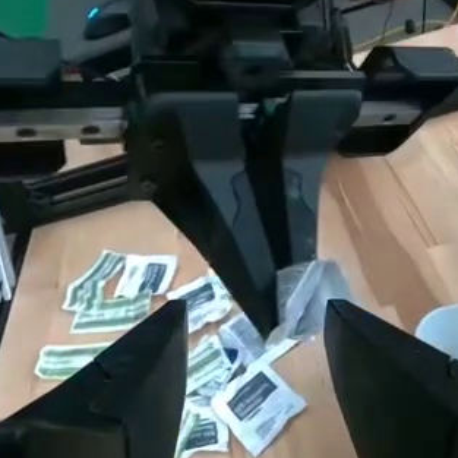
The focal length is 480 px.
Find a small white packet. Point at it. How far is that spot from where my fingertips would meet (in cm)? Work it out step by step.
Where the fingertips would meet: at (264, 315), depth: about 10.9 cm
Small white packet: at (256, 404), depth: about 34.3 cm
Forward = object depth - fingertip depth = 34.3 - 10.9 = 23.4 cm
Right of the fingertips: about 1.7 cm
Down from the fingertips: about 10.5 cm
Straight-line distance = sqrt(forward^2 + right^2 + down^2) = sqrt(23.4^2 + 1.7^2 + 10.5^2) = 25.7 cm
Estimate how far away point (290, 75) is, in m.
0.165
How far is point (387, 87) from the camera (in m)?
0.182
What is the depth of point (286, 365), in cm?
36.2
